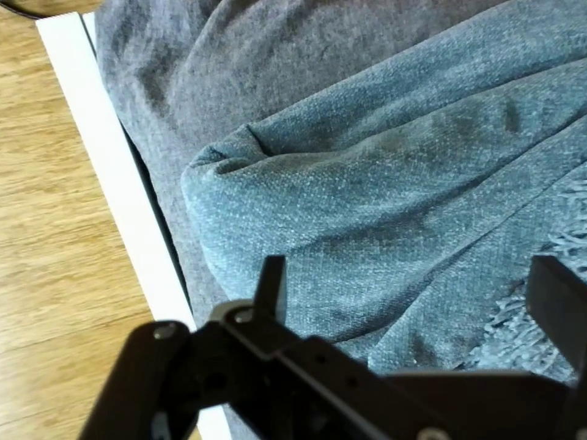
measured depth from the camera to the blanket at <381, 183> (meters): 0.29
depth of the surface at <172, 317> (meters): 0.54
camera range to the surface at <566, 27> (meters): 0.34
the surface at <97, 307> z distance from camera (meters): 0.90
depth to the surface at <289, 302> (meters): 0.31
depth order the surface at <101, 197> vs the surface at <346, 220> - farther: surface at <101, 197>
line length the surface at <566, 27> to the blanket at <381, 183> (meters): 0.21
